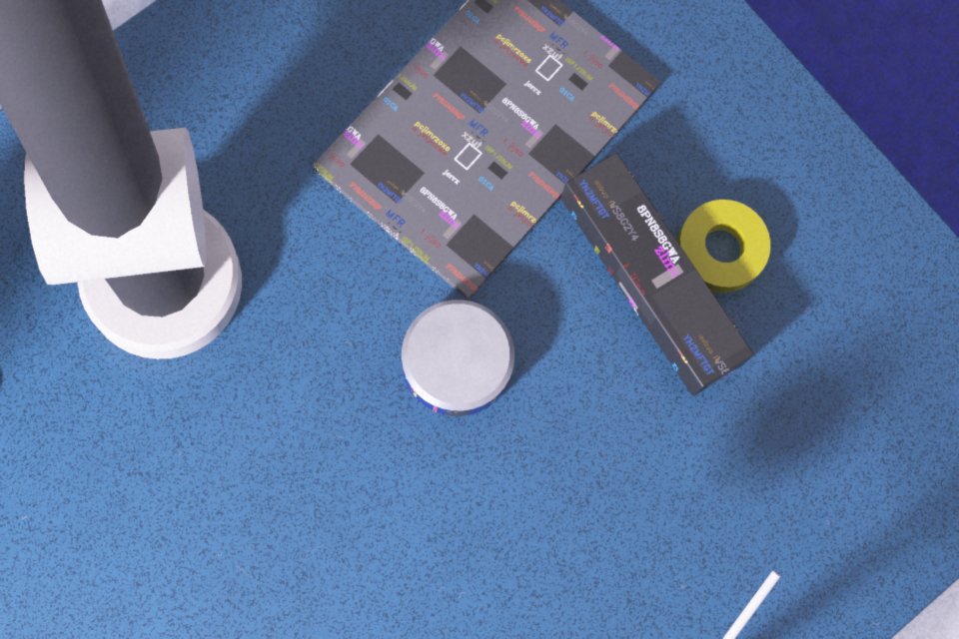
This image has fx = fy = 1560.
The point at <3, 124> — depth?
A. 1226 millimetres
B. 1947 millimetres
A
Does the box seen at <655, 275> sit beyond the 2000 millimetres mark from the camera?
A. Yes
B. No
B
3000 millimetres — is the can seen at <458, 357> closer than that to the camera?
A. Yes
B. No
A
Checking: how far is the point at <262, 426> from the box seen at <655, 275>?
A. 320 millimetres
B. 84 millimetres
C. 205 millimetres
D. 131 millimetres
A
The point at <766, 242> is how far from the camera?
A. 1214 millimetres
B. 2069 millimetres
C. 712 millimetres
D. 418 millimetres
A
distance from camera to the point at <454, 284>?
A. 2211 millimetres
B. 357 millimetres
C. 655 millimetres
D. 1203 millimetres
D
